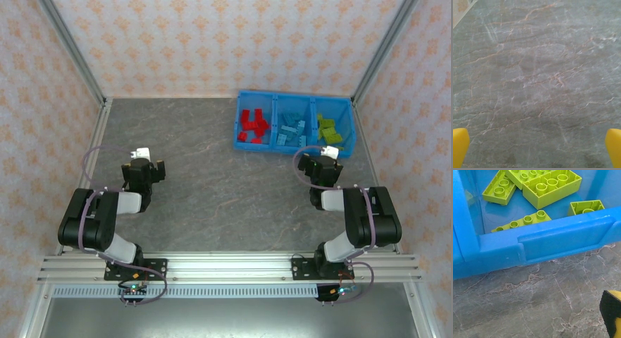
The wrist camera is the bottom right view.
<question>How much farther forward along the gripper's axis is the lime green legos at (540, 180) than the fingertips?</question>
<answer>Approx. 15.1 centimetres.</answer>
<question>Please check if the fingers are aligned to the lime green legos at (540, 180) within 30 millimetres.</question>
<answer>no</answer>
